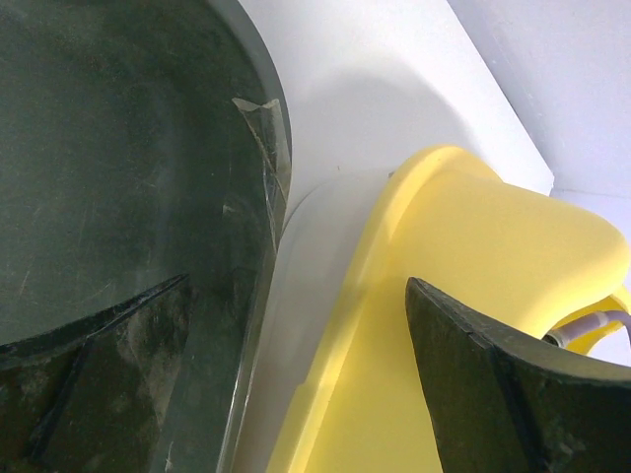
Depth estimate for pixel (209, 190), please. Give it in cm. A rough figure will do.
Approximately 15 centimeters

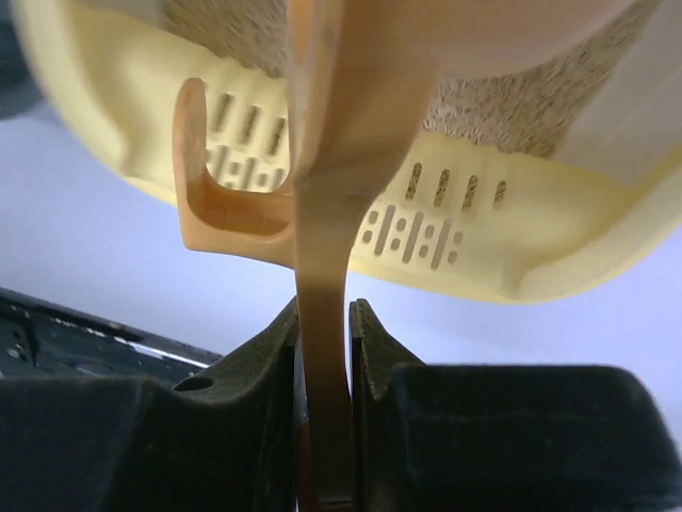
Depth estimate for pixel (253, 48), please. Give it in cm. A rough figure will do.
Approximately 22 centimeters

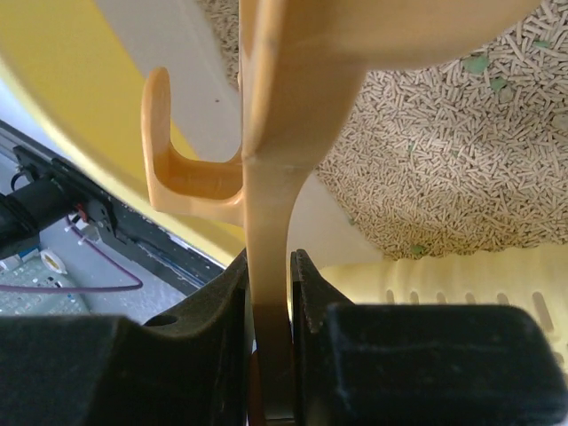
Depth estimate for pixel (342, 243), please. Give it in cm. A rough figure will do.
Approximately 26 centimeters

